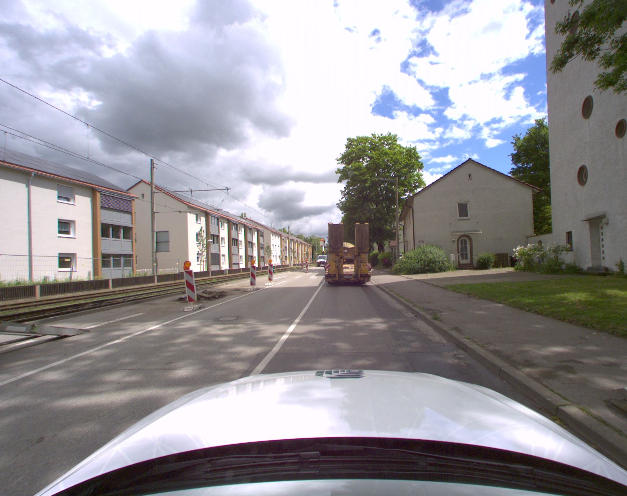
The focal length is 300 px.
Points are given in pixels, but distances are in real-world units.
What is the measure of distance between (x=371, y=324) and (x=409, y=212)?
23.6m

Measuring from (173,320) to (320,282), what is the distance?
11.9m

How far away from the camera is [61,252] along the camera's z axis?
24065mm

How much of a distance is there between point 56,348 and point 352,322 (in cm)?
577

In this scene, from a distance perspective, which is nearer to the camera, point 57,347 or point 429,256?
point 57,347

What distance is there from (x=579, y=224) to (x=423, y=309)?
13.1 meters

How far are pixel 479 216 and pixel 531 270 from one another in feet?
22.6

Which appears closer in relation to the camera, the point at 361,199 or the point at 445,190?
the point at 445,190

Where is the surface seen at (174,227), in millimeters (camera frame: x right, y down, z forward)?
(-16693, -2372, 37565)

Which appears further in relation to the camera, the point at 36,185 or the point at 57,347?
the point at 36,185

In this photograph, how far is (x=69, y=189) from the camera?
2513cm

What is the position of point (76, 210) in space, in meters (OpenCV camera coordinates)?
(-18.77, -2.88, 25.29)

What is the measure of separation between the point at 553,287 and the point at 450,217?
15.5 meters

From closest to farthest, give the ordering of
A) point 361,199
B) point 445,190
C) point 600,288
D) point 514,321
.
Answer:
point 514,321, point 600,288, point 445,190, point 361,199

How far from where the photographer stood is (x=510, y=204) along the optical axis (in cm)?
2217

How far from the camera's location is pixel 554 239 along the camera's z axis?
17.8 meters

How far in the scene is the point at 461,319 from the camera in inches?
248

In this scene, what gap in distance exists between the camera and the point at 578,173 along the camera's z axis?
14332 millimetres

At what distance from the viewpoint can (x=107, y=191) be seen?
27539mm

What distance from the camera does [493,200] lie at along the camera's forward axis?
22.5 meters

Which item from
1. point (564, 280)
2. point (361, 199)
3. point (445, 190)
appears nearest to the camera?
point (564, 280)

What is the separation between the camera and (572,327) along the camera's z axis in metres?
4.94

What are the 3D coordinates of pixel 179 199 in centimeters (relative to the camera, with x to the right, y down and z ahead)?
(-1621, -579, 3789)
